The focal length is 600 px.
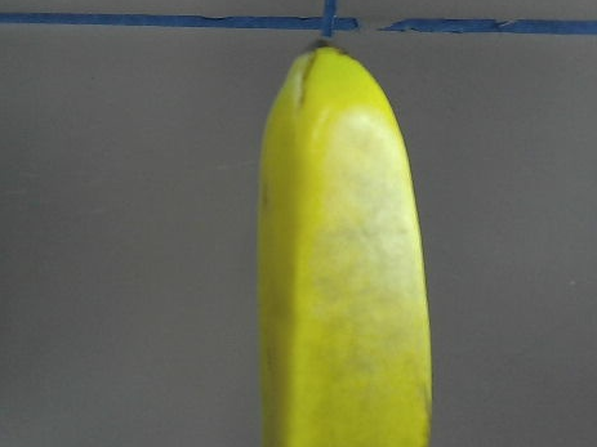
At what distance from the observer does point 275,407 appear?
0.125 m

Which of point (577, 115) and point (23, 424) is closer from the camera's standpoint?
point (577, 115)

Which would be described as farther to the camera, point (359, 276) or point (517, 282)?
point (517, 282)

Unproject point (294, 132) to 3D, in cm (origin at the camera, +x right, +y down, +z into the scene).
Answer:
(-0.1, -1.9, 12.2)

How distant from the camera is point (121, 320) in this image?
19.85 inches

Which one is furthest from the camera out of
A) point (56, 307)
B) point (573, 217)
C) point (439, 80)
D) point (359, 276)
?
point (56, 307)

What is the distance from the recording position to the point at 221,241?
0.480 metres

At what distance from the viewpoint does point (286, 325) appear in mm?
121

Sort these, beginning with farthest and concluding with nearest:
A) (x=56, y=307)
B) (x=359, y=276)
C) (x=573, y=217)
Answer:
(x=56, y=307)
(x=573, y=217)
(x=359, y=276)

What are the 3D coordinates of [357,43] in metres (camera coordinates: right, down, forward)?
(0.046, -0.139, 0.453)

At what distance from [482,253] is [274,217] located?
0.327 metres

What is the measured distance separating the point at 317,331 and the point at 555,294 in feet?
1.101

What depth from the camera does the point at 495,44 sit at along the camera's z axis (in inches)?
16.68

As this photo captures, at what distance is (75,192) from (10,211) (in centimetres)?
7.1

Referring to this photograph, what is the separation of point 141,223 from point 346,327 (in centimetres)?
40.8

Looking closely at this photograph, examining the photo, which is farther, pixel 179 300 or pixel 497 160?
pixel 179 300

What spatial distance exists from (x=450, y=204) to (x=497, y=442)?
0.542ft

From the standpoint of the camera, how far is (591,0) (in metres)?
0.406

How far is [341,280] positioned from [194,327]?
0.384 m

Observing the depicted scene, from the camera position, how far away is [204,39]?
19.34 inches

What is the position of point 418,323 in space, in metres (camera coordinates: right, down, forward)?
(0.024, 0.020, 0.123)

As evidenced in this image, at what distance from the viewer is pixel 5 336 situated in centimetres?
53.8

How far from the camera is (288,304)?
121 mm
